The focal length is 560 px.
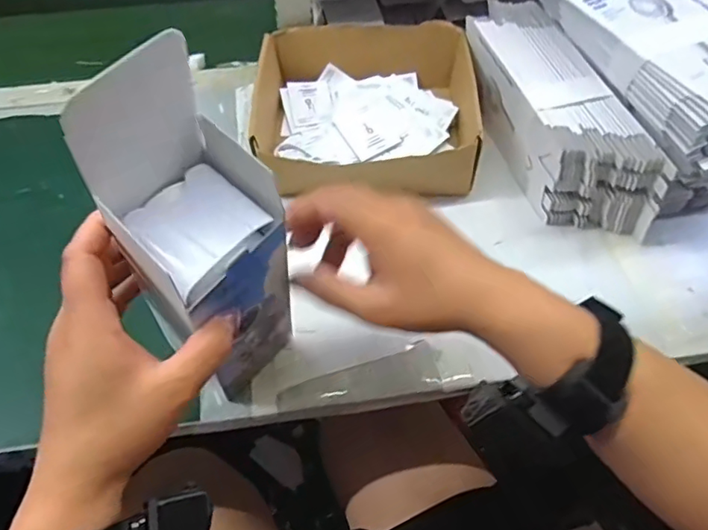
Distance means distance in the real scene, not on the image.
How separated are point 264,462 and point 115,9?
0.81 metres

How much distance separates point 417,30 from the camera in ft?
2.01

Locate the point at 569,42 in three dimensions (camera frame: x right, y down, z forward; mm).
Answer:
(204, -211, 523)

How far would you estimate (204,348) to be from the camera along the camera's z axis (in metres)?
0.29

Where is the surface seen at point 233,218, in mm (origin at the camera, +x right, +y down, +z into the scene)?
(-62, -24, 289)

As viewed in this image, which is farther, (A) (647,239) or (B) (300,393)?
(A) (647,239)

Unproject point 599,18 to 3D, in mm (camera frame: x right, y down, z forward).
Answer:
(206, -207, 464)

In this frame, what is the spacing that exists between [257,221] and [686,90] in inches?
13.23

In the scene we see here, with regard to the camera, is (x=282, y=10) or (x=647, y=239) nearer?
(x=647, y=239)

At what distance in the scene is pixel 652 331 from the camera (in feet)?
1.51

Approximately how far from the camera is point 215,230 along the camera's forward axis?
11.18 inches

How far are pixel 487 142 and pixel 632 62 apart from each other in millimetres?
167

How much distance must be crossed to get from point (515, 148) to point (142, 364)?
1.316 feet

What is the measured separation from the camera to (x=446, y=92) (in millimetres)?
629

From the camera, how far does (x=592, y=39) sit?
48.4cm

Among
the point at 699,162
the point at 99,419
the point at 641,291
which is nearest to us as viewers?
the point at 99,419

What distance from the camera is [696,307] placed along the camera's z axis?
1.541 feet

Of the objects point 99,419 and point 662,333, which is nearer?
point 99,419

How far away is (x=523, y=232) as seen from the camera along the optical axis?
0.52 meters

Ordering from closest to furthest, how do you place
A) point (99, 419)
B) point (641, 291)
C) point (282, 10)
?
point (99, 419) → point (641, 291) → point (282, 10)

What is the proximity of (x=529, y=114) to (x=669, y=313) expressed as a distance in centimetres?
20.7

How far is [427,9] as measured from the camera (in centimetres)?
65.5

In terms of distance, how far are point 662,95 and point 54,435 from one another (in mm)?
463
